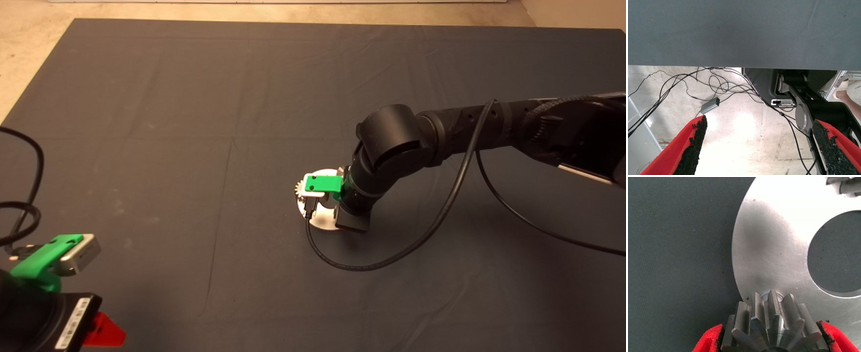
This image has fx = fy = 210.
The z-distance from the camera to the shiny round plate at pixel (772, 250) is 11.2 centimetres.
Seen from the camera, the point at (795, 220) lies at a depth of 10.7 centimetres.
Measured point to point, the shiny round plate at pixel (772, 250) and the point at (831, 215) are 3.5 centimetres apart.
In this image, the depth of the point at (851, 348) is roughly 7.0 centimetres.
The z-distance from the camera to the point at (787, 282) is 11.6 centimetres.
